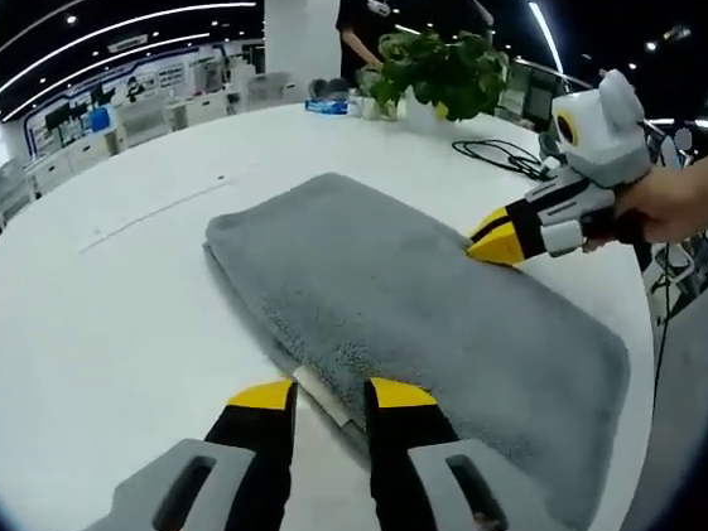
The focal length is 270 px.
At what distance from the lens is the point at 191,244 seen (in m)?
0.22

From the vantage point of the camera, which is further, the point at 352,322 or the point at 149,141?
the point at 149,141

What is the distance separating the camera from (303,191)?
268 mm

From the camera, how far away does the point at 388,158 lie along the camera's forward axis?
16.66 inches

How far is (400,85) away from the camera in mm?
511

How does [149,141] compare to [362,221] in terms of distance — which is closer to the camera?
[362,221]

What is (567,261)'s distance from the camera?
0.24 metres

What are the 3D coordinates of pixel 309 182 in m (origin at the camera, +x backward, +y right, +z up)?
(-0.282, -0.048, 0.091)

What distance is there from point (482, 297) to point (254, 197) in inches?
10.34

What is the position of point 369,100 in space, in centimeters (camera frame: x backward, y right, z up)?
(-63.2, 4.6, 45.0)

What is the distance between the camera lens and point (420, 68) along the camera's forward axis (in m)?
0.47

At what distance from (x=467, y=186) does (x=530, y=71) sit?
264.41 inches

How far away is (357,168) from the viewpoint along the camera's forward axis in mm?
377

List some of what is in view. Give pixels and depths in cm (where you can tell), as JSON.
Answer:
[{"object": "white tabletop", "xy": [86, 318]}, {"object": "black cable", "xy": [492, 157]}, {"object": "grey towel", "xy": [414, 300], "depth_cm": 16.4}, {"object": "potted plant", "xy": [442, 73], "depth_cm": 46.3}]

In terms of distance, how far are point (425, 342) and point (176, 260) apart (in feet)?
0.71

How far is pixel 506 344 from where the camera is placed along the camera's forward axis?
141 millimetres

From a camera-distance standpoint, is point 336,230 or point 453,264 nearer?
point 453,264

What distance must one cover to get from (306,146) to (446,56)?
0.39 meters
